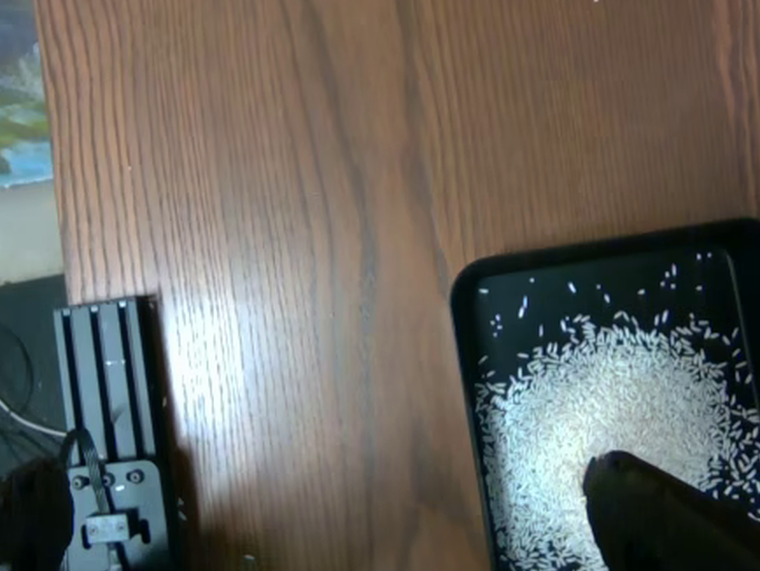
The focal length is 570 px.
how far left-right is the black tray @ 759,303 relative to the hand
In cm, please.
right 25.3 centimeters
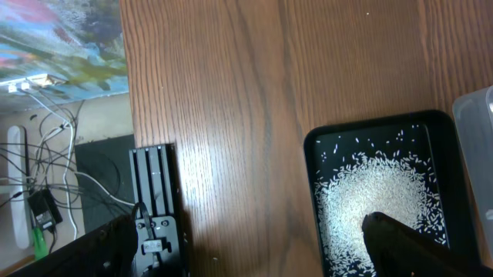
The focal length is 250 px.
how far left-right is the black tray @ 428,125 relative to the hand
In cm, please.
right 24.4 centimeters
